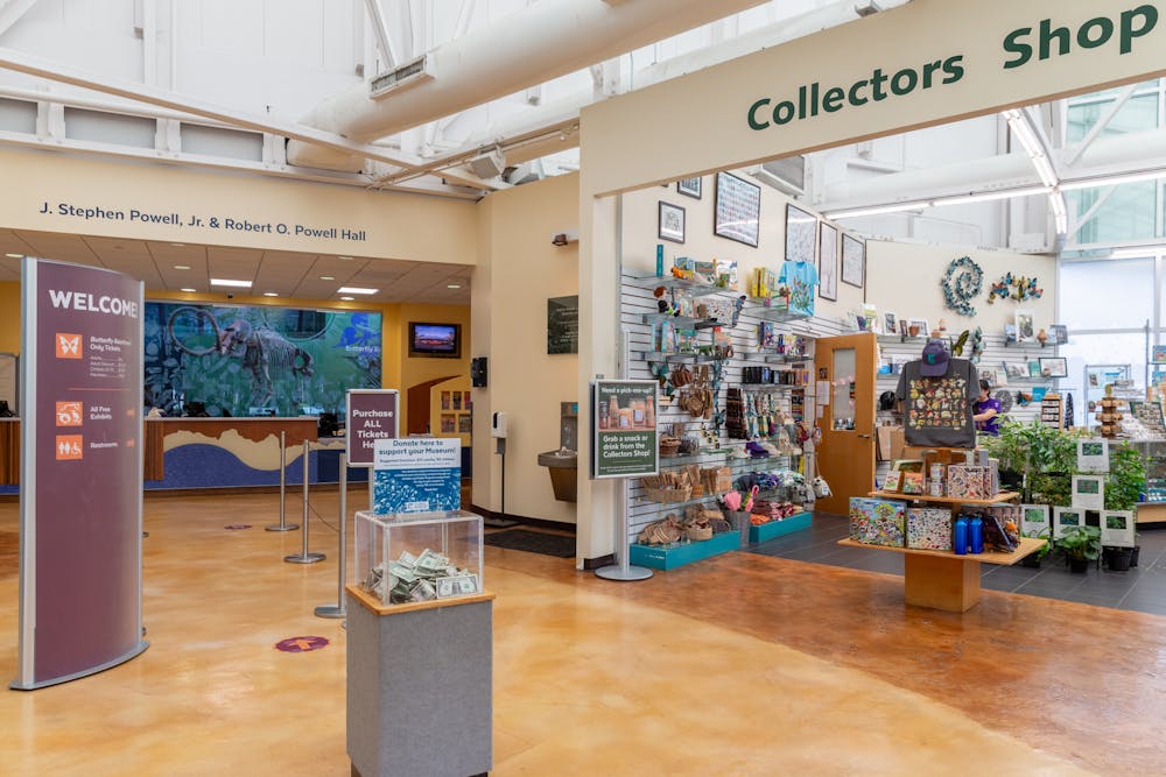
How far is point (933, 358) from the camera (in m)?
5.84
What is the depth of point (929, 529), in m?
5.36
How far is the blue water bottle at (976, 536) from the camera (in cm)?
521.1
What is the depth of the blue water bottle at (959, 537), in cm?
521.5
